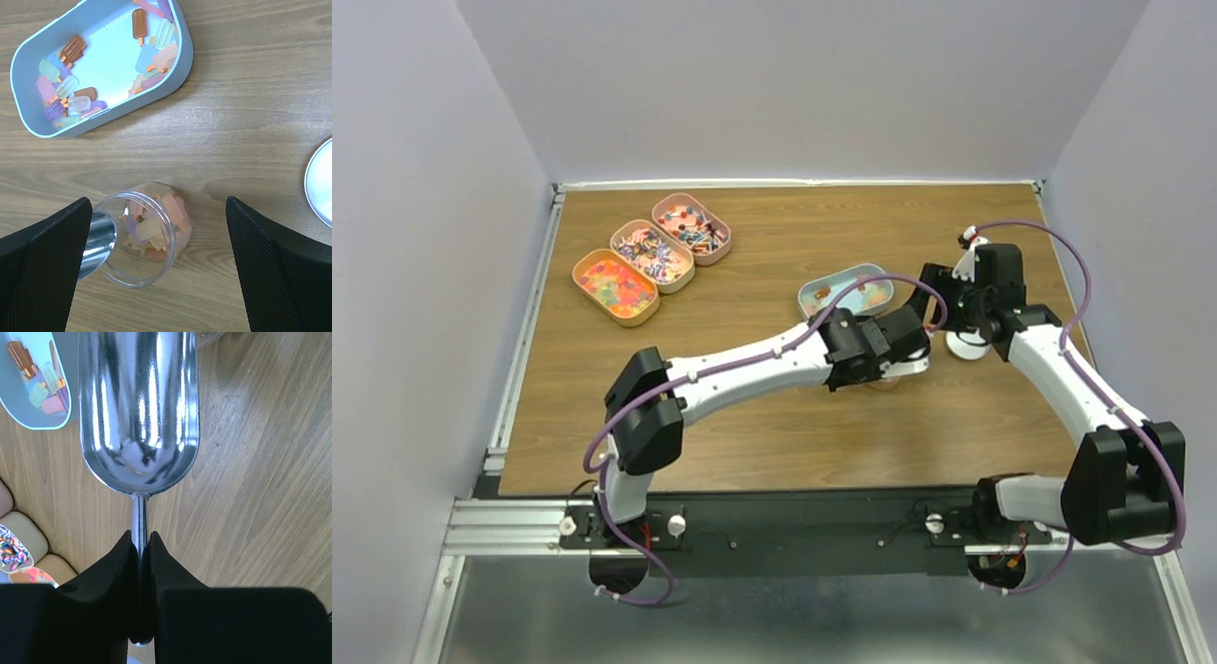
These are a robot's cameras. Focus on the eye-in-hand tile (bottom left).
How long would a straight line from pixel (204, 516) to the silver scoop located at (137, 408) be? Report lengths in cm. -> 19.6 cm
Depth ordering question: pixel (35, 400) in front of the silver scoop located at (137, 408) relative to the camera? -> no
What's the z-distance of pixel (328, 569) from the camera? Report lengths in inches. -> 10.4 in
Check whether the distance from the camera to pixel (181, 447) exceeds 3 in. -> yes
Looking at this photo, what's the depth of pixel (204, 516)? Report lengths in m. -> 0.296 m
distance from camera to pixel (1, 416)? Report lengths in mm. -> 354 mm
